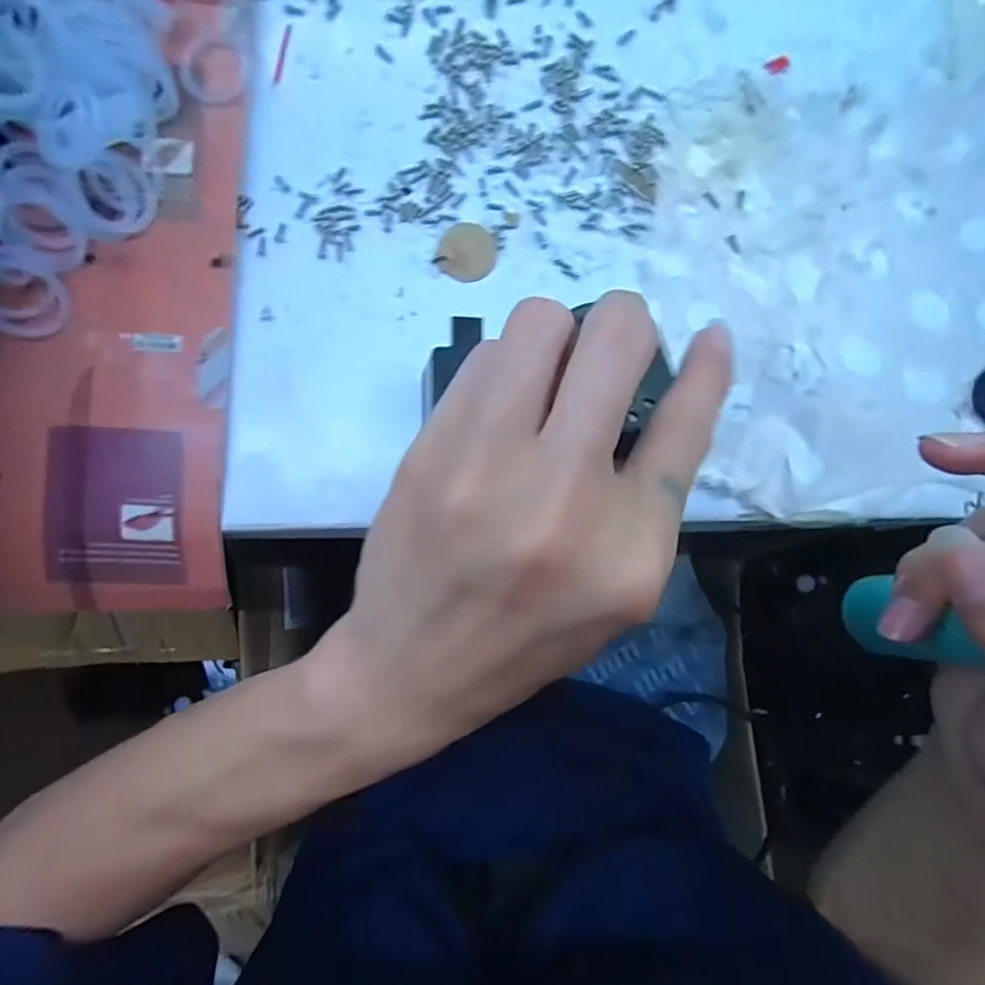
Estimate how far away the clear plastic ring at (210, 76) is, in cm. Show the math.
Endpoints: (211, 38), (211, 106)
Real size: about 3.3 cm
Size in the image = 106 - 38 = 68 px
Focal length: about 530 px
Distance from the camera = focal length * real size / size in the image = 530 * 3.3 / 68 = 25.7 cm
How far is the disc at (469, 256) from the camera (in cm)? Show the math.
Endpoints: (432, 258), (497, 258)
Real size: about 3.2 cm
Size in the image = 497 - 432 = 65 px
Distance from the camera = focal length * real size / size in the image = 530 * 3.2 / 65 = 26.1 cm
